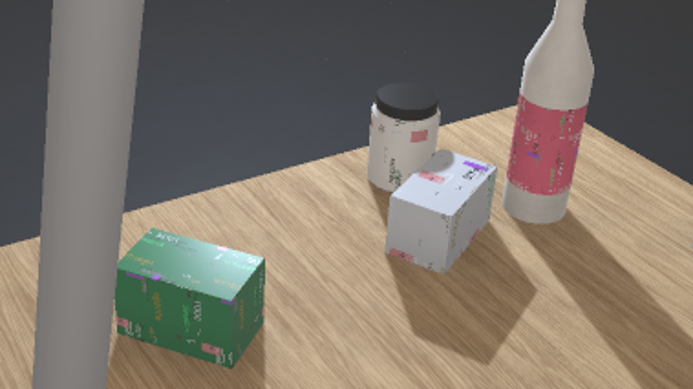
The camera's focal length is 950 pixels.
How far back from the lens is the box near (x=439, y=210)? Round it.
39 inches.
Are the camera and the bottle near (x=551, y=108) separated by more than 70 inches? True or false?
False.
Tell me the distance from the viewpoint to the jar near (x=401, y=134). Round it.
43 inches.
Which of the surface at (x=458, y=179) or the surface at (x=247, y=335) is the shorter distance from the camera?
The surface at (x=247, y=335).
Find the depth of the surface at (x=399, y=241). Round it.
40 inches.
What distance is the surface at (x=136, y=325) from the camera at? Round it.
35 inches.
